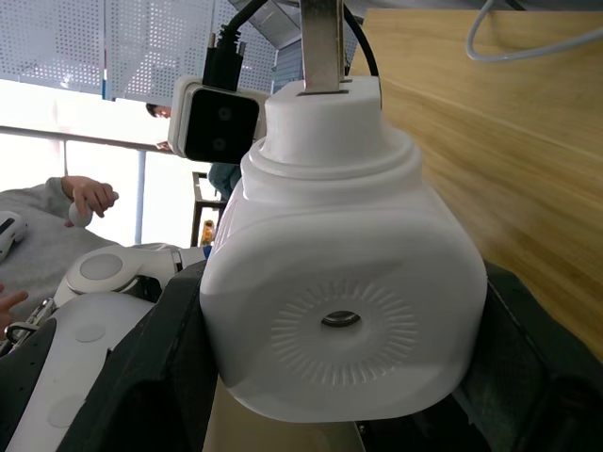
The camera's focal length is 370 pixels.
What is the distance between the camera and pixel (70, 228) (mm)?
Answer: approximately 896 millimeters
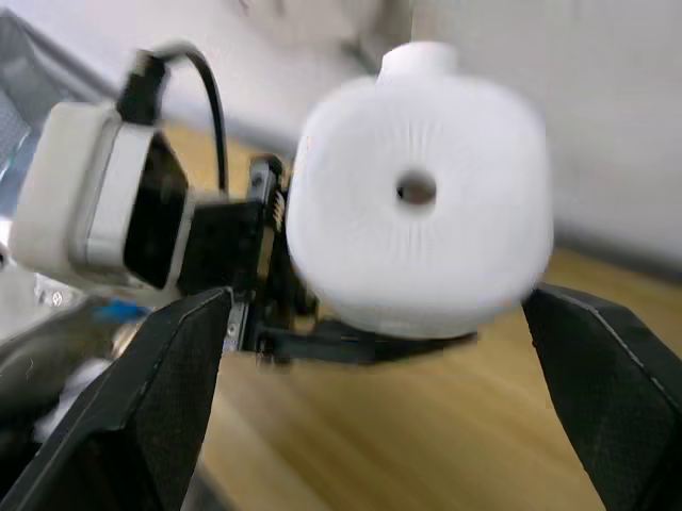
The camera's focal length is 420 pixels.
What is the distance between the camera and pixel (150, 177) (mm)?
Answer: approximately 112 millimeters
